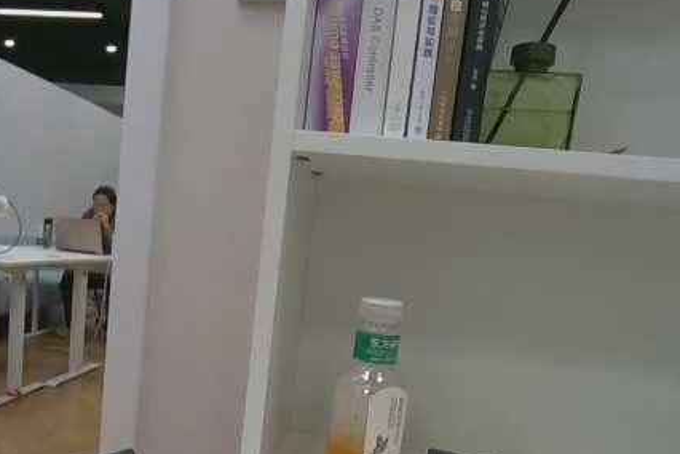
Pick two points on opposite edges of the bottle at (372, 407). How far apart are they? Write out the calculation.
Actual span ≈ 6.8 cm
Edges: (332, 402), (406, 412)
Apparent span = √((406 − 332)² + (412 − 402)²) = 75 px
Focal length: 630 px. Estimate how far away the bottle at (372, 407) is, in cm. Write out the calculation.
Depth = focal length × actual span ÷ apparent span = 630 × 6.8 ÷ 75 = 57.1 cm
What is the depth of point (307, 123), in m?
0.601
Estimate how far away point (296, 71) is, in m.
0.537
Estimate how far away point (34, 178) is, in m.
5.701
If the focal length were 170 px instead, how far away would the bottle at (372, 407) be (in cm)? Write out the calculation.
Depth = focal length × actual span ÷ apparent span = 170 × 6.8 ÷ 75 = 15.4 cm
